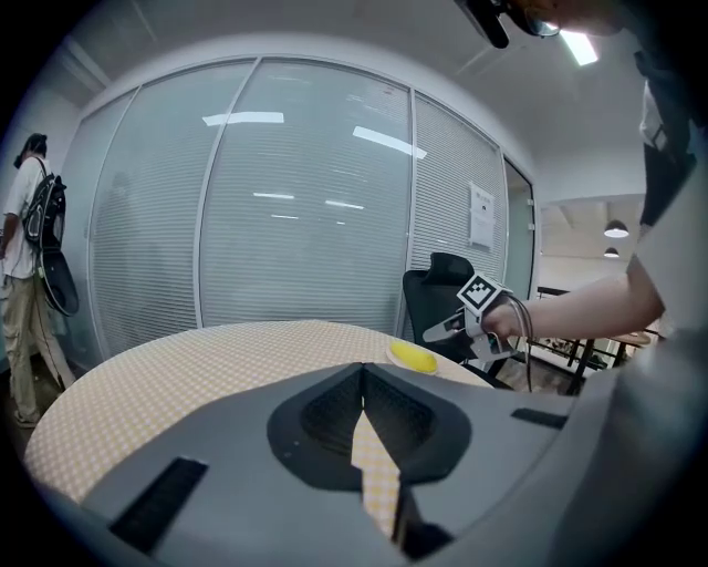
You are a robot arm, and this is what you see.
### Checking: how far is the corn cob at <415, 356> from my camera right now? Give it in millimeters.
About 417 millimeters.

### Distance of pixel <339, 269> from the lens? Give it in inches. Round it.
About 32 inches.

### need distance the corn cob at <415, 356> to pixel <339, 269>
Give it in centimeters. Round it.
About 54 centimeters.

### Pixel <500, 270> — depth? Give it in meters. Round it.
About 1.22 meters.

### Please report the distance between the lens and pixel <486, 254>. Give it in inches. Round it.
About 44 inches.

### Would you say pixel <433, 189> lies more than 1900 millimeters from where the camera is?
No.

